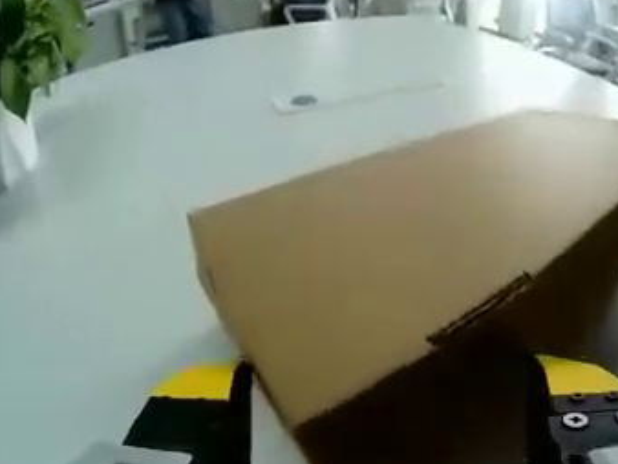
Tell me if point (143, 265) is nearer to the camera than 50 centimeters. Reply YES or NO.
YES.
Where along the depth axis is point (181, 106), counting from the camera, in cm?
56.7
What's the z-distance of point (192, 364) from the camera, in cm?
24.1
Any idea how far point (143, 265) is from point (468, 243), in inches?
11.0
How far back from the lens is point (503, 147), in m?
0.181
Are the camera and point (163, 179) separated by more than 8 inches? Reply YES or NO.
YES.
